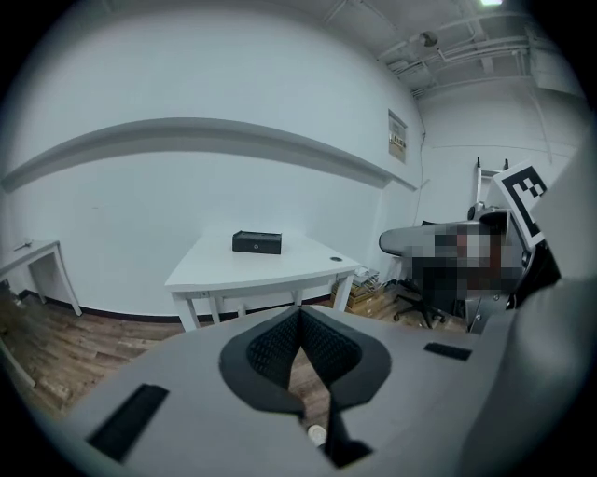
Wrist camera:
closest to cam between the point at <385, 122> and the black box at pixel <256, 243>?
black box at pixel <256, 243>
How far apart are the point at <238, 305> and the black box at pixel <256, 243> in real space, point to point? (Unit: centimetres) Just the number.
81.5
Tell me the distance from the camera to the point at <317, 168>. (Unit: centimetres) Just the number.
112.7
